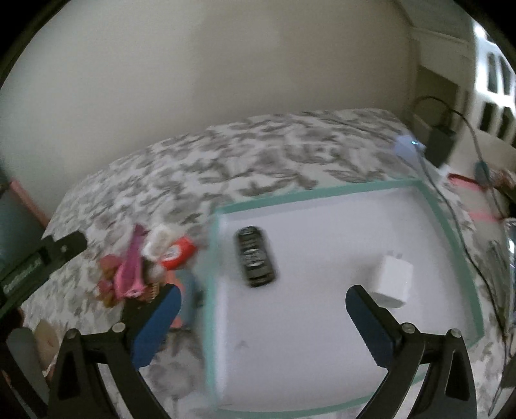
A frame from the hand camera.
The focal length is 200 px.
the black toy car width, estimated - 3 cm
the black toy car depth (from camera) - 20 cm
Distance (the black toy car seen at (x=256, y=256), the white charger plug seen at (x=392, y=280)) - 14 cm
